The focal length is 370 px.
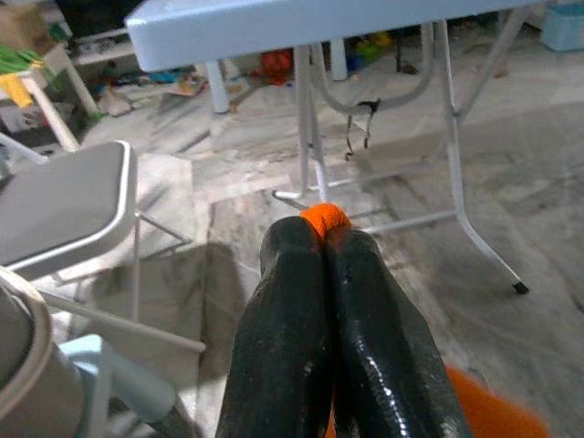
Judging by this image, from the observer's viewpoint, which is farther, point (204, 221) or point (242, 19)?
point (204, 221)

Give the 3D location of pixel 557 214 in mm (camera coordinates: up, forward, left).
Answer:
(9, 1094, -789)

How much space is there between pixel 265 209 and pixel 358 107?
1.780ft

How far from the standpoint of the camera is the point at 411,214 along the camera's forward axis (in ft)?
3.89

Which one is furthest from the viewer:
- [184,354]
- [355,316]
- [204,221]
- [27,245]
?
[204,221]

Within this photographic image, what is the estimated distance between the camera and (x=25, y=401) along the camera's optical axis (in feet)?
1.44

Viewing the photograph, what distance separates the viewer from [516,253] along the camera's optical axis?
1.01 metres

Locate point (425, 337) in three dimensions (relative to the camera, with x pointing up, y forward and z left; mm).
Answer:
(-21, 64, -23)

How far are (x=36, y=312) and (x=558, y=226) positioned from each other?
125.5 centimetres

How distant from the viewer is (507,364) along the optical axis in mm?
811

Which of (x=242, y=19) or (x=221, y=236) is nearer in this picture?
(x=242, y=19)

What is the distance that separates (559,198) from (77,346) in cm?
134.4

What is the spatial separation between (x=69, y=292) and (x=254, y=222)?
613mm

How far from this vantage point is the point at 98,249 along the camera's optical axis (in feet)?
2.23

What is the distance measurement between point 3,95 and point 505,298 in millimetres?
2150

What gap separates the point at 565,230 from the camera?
1046 mm

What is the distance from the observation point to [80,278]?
3.851 ft

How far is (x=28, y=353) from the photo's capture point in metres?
0.45

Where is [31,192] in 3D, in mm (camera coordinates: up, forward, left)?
(56, 818, 588)

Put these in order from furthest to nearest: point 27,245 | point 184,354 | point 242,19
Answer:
point 184,354 > point 27,245 > point 242,19

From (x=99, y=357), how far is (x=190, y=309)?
397mm

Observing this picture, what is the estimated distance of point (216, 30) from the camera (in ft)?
1.09
